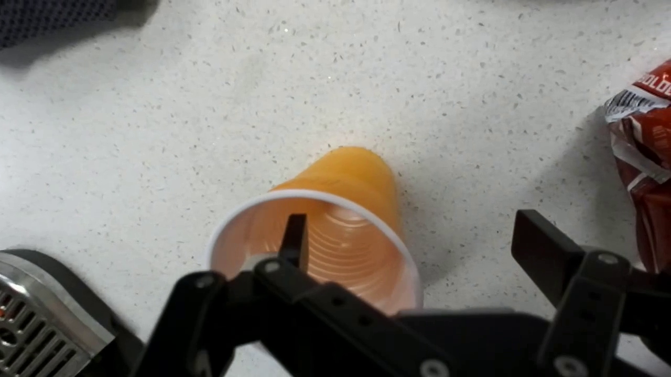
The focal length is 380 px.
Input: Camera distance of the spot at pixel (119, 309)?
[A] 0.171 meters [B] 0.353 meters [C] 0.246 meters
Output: B
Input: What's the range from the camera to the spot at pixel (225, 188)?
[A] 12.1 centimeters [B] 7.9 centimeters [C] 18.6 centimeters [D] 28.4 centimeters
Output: D
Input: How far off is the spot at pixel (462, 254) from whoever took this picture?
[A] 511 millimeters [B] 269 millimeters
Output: B
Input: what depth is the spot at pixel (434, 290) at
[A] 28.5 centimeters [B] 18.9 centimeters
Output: A
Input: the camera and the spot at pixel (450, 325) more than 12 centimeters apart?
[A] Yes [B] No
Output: B
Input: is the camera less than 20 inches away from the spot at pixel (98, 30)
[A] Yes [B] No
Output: A
